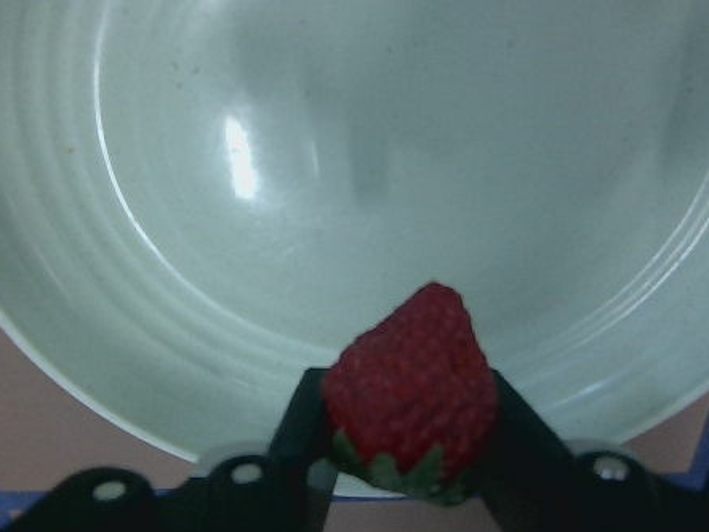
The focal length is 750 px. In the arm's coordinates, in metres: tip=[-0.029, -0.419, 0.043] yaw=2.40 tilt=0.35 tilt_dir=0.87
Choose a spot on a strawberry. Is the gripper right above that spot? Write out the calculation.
Strawberry: at (410, 391)
Where the gripper would land: (394, 295)
Error right in the image ≈ 0.000 m
Error up in the image ≈ 0.027 m (measured parallel to the ground, though from here the point appears below the landing spot)
Image right, in the arm's axes = (cos(yaw), sin(yaw)) = (cos(2.40), sin(2.40)) = (-0.737, 0.675)
Image up, in the arm's axes = (-sin(yaw), cos(yaw)) = (-0.675, -0.737)
Move = error right · image right + error up · image up = 0.000 · (-0.737, 0.675) + 0.027 · (-0.675, -0.737) = (-0.018, -0.020) m
Target = tip + move = (-0.029, -0.419) + (-0.018, -0.020) = (-0.047, -0.439) m
Length of the move = √((-0.018)² + (-0.020)²) = 0.027 m
Lined up (within 0.02 m)? 0.027 ≥ 0.02, so no
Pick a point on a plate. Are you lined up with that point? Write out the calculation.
Plate: at (232, 95)
Where the gripper would land: (394, 295)
Error right in the image ≈ -0.035 m
Error up in the image ≈ 0.056 m
Image right, in the arm's axes = (cos(yaw), sin(yaw)) = (cos(2.40), sin(2.40)) = (-0.737, 0.675)
Image up, in the arm's axes = (-sin(yaw), cos(yaw)) = (-0.675, -0.737)
Move = error right · image right + error up · image up = -0.035 · (-0.737, 0.675) + 0.056 · (-0.675, -0.737) = (-0.012, -0.065) m
Target = tip + move = (-0.029, -0.419) + (-0.012, -0.065) = (-0.041, -0.484) m
Length of the move = √((-0.012)² + (-0.065)²) = 0.066 m
Lined up (within 0.02 m)? 0.066 ≥ 0.02, so no
